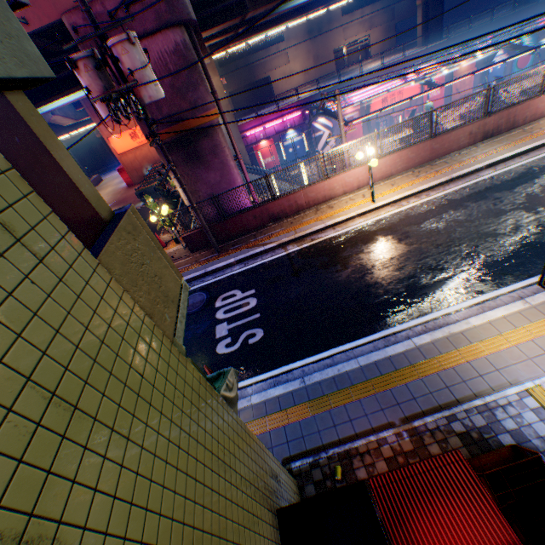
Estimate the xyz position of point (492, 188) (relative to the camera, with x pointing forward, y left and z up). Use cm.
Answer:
(1023, -826, 315)

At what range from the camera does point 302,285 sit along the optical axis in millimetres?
9500

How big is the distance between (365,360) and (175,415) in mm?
5377

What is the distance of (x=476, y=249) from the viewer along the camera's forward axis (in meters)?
8.26

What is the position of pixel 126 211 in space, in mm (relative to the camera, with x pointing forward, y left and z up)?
(2705, 1450, 604)

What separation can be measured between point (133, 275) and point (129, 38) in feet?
28.0

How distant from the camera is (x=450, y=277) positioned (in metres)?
7.80

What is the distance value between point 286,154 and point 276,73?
2259 cm

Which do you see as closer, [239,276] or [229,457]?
[229,457]

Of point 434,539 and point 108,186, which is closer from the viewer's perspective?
point 434,539

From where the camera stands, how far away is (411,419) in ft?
17.4

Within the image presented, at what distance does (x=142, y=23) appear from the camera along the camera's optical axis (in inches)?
376

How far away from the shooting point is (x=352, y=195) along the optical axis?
12773 mm

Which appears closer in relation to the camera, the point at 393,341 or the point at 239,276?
the point at 393,341

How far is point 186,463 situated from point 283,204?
38.4 ft

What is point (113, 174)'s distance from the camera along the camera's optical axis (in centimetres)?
3966

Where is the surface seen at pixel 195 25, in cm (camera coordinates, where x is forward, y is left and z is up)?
(1024, 290, 930)

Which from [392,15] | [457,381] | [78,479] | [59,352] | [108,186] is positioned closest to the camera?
[78,479]

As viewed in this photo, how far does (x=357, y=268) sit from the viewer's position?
9.28 metres

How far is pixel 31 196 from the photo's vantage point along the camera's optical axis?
61.4 inches

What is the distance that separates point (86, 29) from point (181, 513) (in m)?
13.8

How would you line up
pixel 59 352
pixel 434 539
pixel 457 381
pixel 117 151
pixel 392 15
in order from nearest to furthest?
pixel 59 352
pixel 434 539
pixel 457 381
pixel 117 151
pixel 392 15

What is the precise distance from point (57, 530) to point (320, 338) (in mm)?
6957
